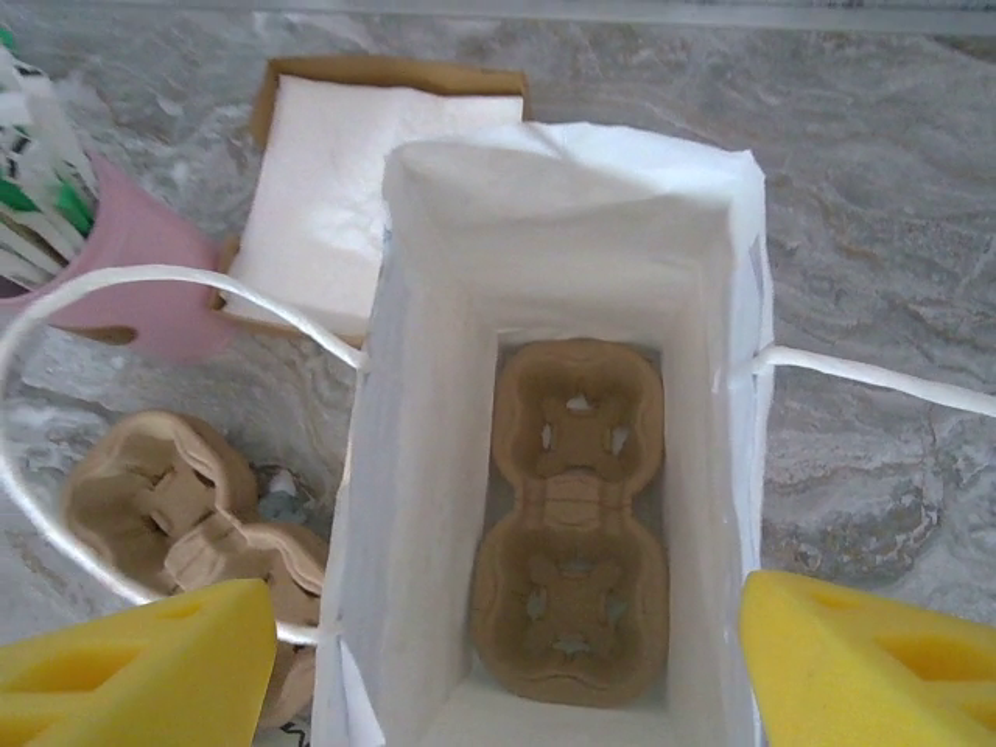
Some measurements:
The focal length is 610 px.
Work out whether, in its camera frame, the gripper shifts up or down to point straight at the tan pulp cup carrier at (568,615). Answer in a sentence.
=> Per the wrist feed, pointing the jaws at the tan pulp cup carrier at (568,615) needs a move down.
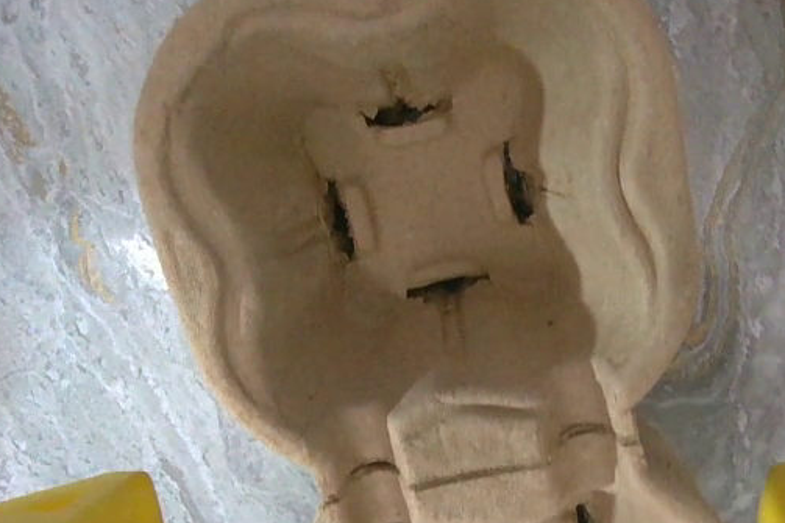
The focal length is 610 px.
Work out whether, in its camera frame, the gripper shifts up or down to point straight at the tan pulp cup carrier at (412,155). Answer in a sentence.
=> Per the wrist feed, pointing the jaws at the tan pulp cup carrier needs a move up.
